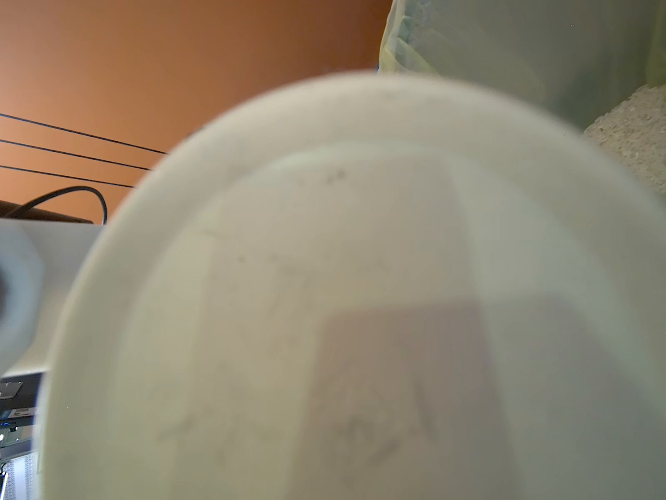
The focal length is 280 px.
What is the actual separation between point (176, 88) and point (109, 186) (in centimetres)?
20.3

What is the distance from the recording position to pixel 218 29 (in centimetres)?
44.0

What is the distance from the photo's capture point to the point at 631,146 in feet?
0.885

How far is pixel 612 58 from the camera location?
245 millimetres

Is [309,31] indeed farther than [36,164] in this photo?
Yes

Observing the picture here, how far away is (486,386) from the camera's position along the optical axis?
37 mm

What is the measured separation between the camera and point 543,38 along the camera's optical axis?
22.8 cm

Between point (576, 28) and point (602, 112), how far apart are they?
0.098 m

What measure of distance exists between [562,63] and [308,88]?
311 mm

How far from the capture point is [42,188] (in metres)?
0.437

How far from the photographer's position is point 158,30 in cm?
40.4

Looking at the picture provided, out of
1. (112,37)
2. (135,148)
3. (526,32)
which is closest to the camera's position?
(526,32)

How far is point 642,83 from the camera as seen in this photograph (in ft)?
0.850

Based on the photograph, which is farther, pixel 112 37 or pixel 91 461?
pixel 112 37

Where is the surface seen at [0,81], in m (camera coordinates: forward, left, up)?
(0.352, 0.441, 0.208)

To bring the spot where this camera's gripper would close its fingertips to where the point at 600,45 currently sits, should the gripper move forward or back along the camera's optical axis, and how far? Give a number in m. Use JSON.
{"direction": "forward", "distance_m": 0.141}

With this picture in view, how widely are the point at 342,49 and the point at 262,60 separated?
0.550 ft

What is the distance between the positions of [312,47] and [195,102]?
0.787 ft

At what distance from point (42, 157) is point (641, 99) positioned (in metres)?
0.749

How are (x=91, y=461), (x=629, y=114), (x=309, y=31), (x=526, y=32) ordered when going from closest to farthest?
(x=91, y=461)
(x=526, y=32)
(x=629, y=114)
(x=309, y=31)

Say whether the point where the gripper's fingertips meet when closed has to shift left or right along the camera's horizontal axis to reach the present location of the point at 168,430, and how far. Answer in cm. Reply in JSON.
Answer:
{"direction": "left", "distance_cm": 2.1}

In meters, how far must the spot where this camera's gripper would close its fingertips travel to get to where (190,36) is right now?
0.537

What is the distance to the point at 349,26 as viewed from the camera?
21.26 inches

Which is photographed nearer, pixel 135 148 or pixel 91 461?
pixel 91 461

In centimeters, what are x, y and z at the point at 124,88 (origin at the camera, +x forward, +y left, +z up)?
(42.1, 32.5, 23.4)

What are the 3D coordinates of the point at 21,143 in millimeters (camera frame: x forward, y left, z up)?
(395, 461, 147)

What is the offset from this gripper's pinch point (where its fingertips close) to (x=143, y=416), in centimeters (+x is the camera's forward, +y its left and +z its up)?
(-5.7, 2.4, 2.7)
